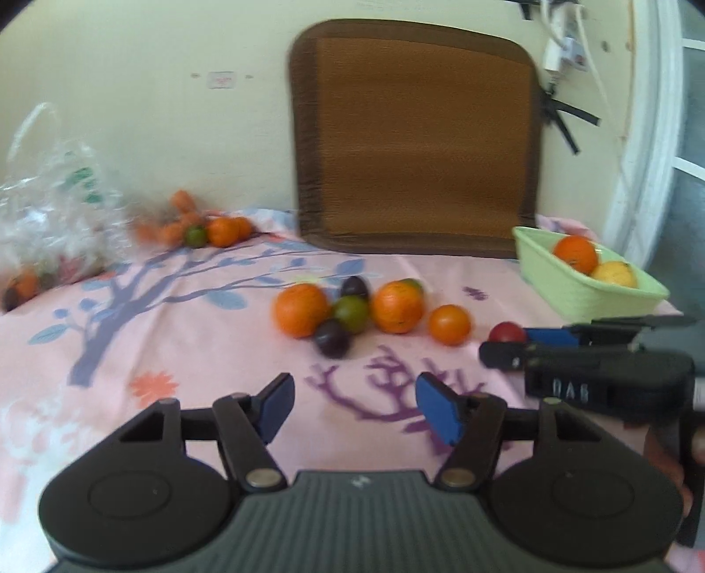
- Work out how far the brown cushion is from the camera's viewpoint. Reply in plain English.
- 403 mm.
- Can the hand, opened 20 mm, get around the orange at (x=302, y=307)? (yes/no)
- No
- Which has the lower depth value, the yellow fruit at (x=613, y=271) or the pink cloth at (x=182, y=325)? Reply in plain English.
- Going with the pink cloth.
